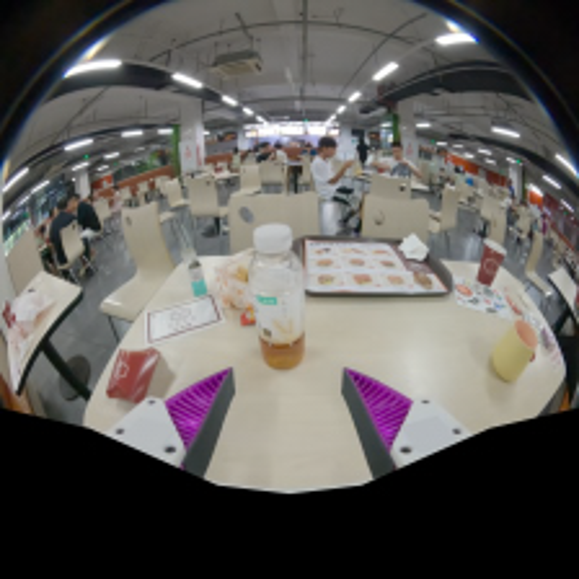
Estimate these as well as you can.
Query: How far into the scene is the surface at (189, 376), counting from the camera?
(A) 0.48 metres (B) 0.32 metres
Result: B
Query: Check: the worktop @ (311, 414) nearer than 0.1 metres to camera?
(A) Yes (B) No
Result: B
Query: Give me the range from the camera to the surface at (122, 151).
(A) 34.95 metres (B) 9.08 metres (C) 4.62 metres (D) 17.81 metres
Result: C
